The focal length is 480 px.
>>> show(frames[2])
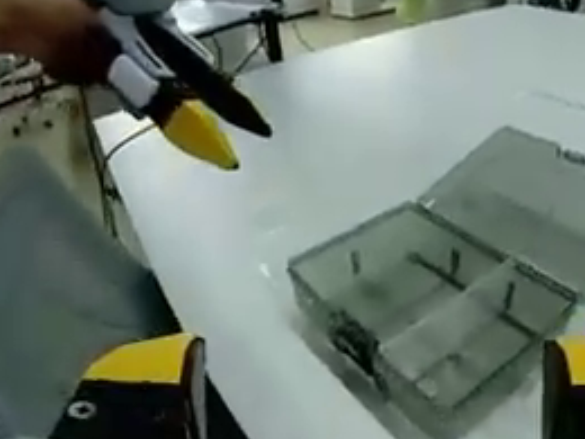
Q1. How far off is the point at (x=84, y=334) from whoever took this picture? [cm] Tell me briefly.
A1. I'd say 30.6 centimetres.

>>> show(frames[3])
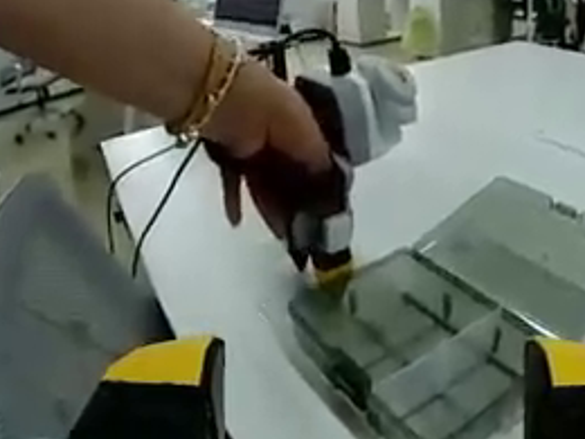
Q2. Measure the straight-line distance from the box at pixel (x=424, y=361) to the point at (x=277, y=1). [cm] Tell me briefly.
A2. ~87.0 centimetres

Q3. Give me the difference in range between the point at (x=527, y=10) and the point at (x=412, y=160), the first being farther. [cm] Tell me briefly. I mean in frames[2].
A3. Looks like 63.7 centimetres.

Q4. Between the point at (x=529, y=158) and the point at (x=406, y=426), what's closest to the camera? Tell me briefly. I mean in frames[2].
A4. The point at (x=406, y=426), I think.

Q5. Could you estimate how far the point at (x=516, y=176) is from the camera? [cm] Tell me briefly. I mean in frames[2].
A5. Somewhere near 35.5 centimetres.

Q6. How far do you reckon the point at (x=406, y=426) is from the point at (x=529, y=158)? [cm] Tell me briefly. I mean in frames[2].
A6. They're about 24.0 centimetres apart.

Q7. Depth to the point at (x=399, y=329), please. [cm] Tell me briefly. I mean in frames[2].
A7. Roughly 32.3 centimetres from the viewpoint.

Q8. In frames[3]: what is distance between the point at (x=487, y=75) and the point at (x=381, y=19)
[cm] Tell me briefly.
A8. 414.2 centimetres

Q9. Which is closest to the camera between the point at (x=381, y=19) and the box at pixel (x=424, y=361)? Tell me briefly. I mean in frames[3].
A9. Looks like the box at pixel (x=424, y=361).

